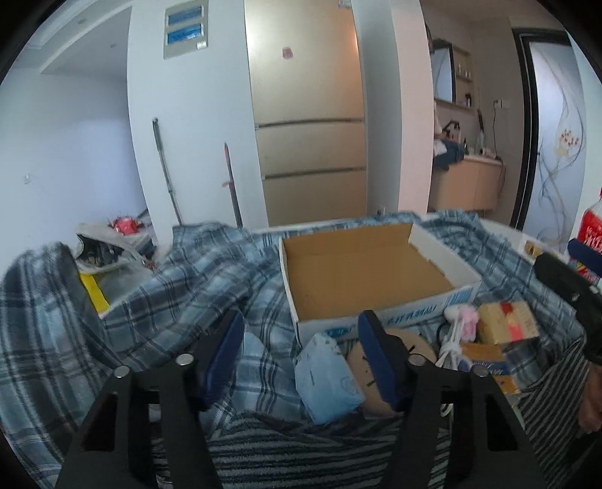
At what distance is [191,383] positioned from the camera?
65mm

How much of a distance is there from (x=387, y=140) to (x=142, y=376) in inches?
59.53

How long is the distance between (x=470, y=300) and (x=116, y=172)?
11.731ft

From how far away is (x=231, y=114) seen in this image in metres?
1.264

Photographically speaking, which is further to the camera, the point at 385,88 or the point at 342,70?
the point at 385,88

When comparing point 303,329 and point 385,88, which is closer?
point 303,329

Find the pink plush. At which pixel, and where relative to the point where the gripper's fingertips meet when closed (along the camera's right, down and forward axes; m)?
[465,320], offset (0.180, 0.038, 0.068)

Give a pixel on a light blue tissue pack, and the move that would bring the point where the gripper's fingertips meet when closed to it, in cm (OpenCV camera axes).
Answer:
(327, 376), offset (2.0, 5.6, 2.3)

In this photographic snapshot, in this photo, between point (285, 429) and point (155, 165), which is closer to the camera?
point (285, 429)

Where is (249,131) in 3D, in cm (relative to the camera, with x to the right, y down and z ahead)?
(-33.7, -80.5, 134.1)

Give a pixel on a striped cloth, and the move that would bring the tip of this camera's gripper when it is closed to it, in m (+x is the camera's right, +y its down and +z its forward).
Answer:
(301, 451), offset (0.001, 0.092, -0.023)

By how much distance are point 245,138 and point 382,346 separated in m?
1.560

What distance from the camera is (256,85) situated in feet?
2.642

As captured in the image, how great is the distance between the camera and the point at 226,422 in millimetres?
138

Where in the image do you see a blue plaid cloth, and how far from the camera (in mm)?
(169, 286), 263 mm

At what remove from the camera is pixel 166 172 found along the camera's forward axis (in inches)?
53.93

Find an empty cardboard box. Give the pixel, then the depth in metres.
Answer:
(371,269), 0.333 metres

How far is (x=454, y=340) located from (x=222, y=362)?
7.79 inches

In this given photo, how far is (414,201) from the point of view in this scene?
1285mm

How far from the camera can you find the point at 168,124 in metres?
1.203

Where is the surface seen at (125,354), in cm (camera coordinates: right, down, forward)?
(-18.7, 10.7, 17.5)

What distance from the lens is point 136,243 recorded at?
1.297 ft

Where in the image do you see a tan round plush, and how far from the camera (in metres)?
[370,398], 0.149 metres
